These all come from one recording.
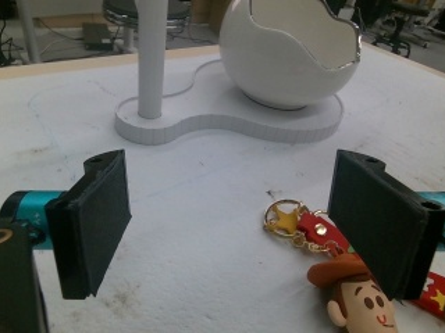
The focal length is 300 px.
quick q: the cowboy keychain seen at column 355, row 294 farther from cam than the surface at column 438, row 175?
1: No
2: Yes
1: No
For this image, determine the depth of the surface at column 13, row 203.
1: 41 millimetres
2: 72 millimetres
2: 72 millimetres
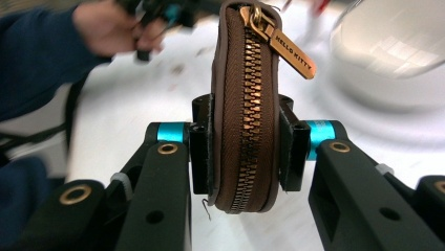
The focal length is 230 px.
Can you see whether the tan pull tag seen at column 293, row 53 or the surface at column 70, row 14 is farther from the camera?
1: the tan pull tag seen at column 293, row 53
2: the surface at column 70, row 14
2: the surface at column 70, row 14
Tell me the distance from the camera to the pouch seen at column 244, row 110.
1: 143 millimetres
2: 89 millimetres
2: 89 millimetres
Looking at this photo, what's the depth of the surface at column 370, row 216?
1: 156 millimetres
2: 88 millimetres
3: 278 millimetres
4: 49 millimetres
4: 49 millimetres
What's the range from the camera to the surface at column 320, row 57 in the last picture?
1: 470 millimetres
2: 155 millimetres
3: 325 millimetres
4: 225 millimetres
3: 325 millimetres
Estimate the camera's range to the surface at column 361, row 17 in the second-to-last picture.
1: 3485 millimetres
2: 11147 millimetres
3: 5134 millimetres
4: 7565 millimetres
1: 3485 millimetres
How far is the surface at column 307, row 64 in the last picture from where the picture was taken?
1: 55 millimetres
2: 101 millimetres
2: 101 millimetres
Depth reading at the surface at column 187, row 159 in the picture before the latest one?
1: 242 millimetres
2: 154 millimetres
1: 242 millimetres
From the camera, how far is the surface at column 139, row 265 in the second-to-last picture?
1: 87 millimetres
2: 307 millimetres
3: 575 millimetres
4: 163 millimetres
4: 163 millimetres
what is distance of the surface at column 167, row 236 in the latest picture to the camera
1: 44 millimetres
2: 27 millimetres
1: 44 millimetres
